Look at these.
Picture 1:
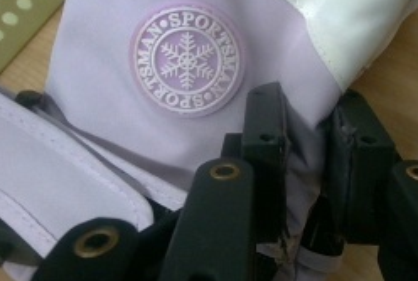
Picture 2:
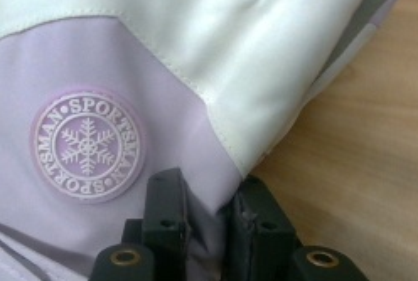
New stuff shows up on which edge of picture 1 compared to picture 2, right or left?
left
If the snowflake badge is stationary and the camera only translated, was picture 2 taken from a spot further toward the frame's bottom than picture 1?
no
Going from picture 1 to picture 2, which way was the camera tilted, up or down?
up
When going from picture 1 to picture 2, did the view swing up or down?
up
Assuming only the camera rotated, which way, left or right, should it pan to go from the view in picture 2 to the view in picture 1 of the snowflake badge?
left
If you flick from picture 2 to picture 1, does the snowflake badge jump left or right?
right
